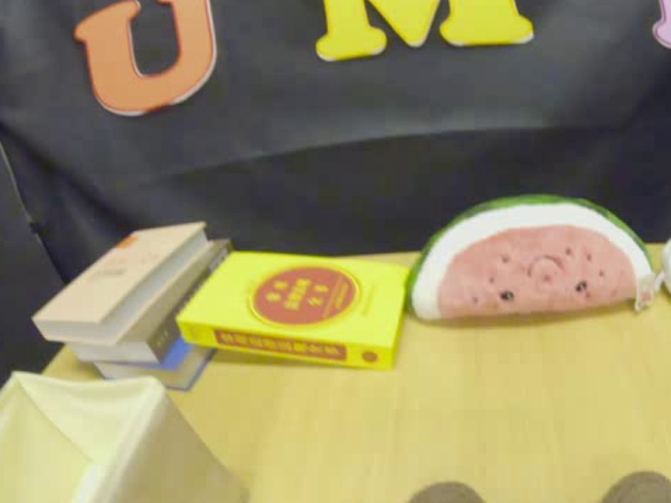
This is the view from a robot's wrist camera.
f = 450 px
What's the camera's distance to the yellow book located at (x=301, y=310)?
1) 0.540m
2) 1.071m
1
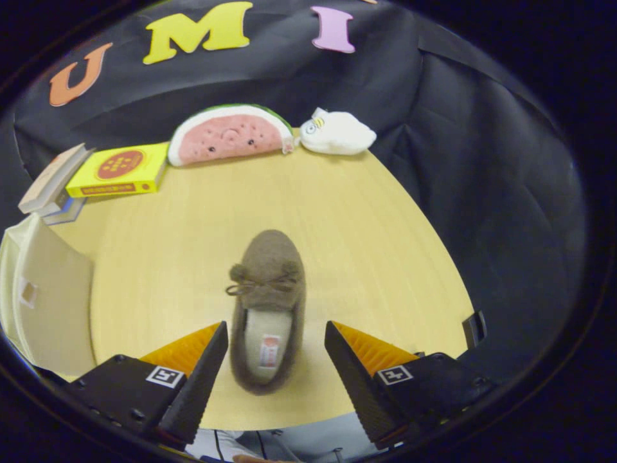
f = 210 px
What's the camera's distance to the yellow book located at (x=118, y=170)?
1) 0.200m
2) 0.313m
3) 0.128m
2
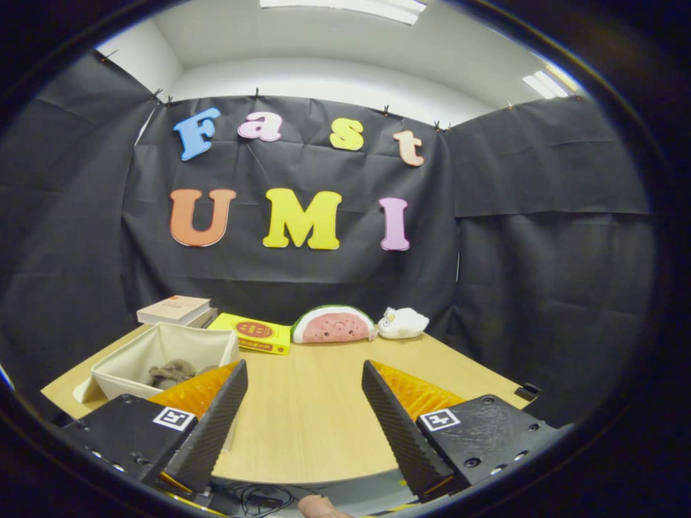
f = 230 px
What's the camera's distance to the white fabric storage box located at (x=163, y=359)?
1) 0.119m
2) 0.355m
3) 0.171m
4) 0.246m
2
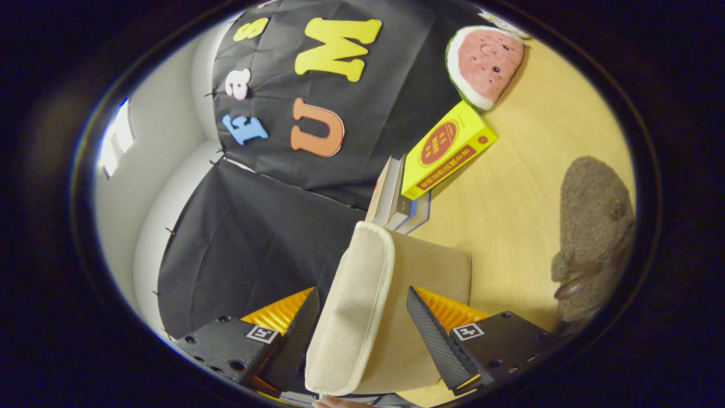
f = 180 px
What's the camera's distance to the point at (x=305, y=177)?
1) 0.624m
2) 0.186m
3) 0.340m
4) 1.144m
4
